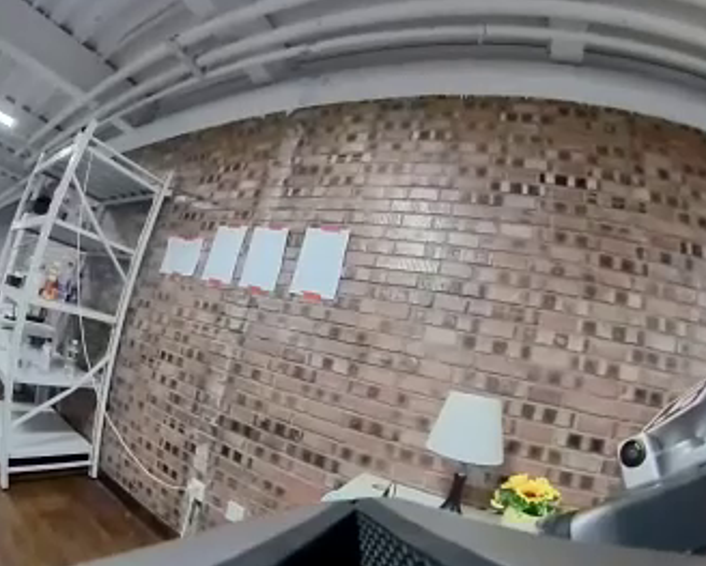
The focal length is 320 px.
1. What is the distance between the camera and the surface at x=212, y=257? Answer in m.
1.57
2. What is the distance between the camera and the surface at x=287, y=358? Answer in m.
1.23
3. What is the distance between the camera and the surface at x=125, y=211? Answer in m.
2.08
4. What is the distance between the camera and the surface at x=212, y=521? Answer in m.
1.09
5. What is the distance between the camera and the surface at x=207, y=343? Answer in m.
1.40
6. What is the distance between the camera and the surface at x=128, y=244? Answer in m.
1.93
